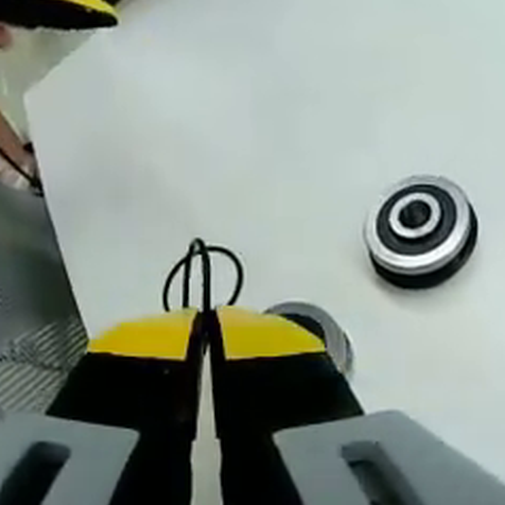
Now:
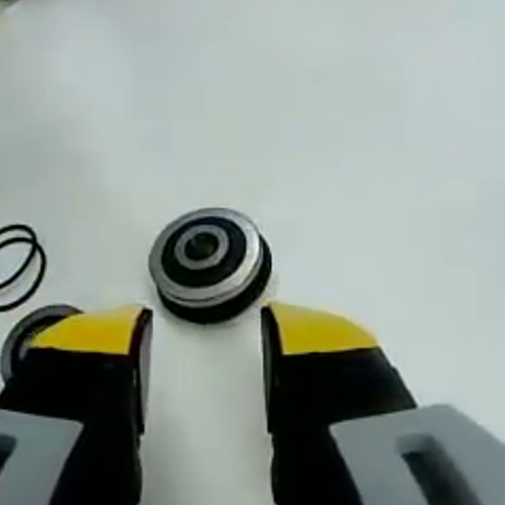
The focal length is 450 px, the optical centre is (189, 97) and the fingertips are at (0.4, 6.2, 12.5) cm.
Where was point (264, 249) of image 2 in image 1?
[471, 213]
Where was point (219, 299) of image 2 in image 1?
[438, 264]
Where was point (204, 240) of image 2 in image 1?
[417, 208]
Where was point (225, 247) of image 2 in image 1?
[438, 213]
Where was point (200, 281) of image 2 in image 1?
[417, 248]
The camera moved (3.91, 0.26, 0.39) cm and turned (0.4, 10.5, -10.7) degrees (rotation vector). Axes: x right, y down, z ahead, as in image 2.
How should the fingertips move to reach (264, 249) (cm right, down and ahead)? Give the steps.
Match in image 1: (471, 213)
Lens distortion: too large to triangulate
Depth by eye ≈ 15.5 cm
Right of the camera ≈ 2.7 cm
Down from the camera ≈ 5.5 cm
Offset = (right, down, depth) − fingertips = (2.7, 5.5, 15.5) − (0.4, 6.2, 12.5) = (2.3, -0.7, 3.0) cm
Between the fingers? no
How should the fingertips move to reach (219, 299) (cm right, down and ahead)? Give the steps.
Match in image 1: (438, 264)
Lens distortion: too large to triangulate
Depth by eye ≈ 13.9 cm
Right of the camera ≈ 1.0 cm
Down from the camera ≈ 6.7 cm
Offset = (right, down, depth) − fingertips = (1.0, 6.7, 13.9) − (0.4, 6.2, 12.5) = (0.6, 0.5, 1.4) cm
Between the fingers? maybe
